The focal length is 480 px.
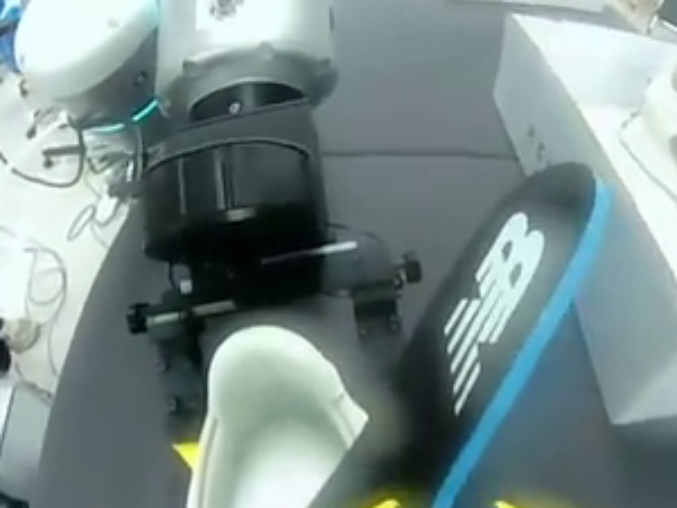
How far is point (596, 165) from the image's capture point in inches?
10.13

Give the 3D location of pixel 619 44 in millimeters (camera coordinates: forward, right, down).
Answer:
(407, 276, -237)

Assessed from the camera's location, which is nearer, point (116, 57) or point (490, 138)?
point (116, 57)

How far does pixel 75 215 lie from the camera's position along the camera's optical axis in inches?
65.77

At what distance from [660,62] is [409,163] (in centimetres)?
31.3

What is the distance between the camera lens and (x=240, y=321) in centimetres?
22.9

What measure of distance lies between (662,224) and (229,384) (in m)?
0.365

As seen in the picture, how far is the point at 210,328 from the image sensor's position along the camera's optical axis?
0.231 metres

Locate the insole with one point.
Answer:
(499, 292)

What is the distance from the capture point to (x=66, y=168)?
6.303 ft

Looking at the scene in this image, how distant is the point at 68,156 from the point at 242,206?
89.68 inches

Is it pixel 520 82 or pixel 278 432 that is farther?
pixel 520 82

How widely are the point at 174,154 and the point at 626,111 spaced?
1.640ft

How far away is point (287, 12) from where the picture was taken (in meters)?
0.206

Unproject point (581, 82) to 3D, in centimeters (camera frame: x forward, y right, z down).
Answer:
(45.2, 25.2, -19.9)

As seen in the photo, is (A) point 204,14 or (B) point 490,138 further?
(B) point 490,138

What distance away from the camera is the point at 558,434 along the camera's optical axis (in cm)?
23.7

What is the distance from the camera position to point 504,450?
23.6 cm
